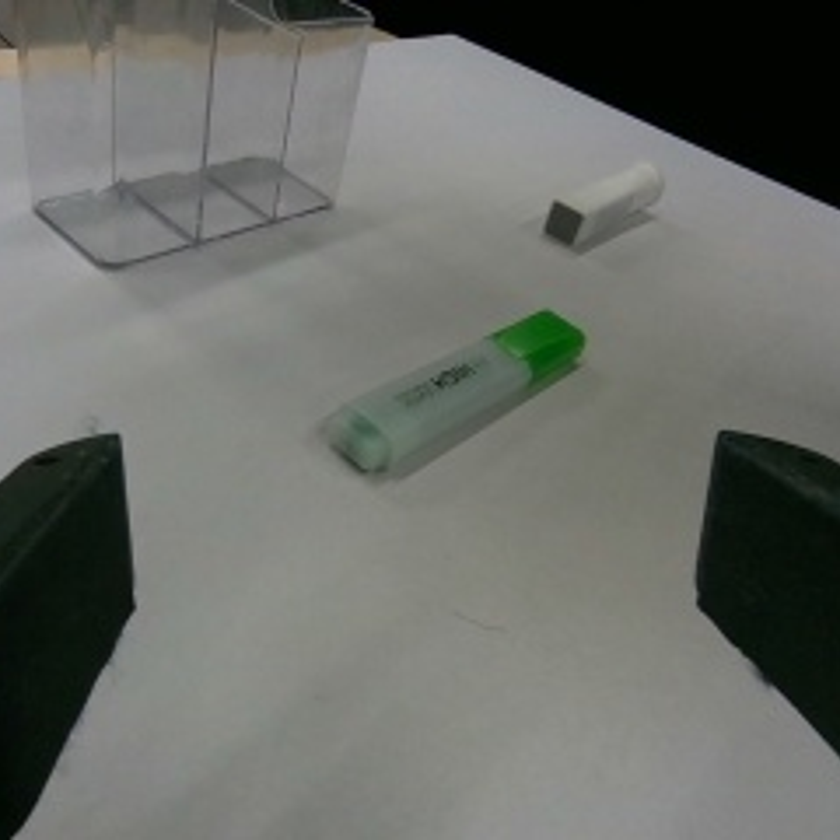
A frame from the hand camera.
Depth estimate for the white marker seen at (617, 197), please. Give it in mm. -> 389 millimetres
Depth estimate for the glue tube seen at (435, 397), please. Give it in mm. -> 246 millimetres
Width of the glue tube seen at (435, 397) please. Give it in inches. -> 0.9 inches
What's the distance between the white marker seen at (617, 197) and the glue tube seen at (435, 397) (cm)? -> 20.9 centimetres
